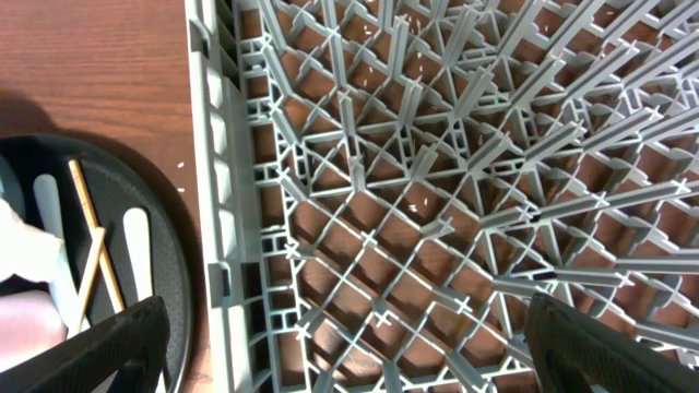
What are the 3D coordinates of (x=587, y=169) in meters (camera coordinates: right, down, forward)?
(0.222, -0.023, 0.324)

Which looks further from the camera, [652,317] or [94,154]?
[94,154]

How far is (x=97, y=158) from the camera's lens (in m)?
0.350

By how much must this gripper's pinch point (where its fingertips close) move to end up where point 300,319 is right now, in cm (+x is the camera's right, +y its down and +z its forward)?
(-3.8, 7.0, 20.5)

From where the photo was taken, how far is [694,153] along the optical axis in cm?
31.4

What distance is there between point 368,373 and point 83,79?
16.54 inches

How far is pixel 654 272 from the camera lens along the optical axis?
0.890 ft

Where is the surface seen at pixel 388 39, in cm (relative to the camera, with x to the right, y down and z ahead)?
(4.3, -15.9, 36.2)

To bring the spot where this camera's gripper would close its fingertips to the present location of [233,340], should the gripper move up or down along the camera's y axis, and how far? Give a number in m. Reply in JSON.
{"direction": "down", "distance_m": 0.063}

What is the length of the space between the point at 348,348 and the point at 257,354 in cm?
7.7

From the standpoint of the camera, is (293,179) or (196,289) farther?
(196,289)

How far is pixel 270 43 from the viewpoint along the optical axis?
0.276m

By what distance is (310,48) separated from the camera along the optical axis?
0.366 meters

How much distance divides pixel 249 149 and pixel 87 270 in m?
0.188

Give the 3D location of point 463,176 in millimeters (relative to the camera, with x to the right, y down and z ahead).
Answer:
(108, -17, 325)

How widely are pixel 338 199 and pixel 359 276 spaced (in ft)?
0.239

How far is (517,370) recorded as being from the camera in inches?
11.02

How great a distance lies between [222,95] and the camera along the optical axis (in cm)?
29.7

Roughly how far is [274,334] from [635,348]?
28.5 centimetres

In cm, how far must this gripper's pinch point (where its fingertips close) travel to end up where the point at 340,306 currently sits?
22.9

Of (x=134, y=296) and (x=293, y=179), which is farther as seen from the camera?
(x=134, y=296)

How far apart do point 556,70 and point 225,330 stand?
11.93 inches

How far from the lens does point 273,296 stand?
31.7cm

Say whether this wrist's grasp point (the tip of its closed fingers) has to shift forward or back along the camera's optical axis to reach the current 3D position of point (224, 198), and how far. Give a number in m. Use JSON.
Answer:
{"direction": "forward", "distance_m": 0.177}

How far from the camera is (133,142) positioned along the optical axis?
1.189 ft
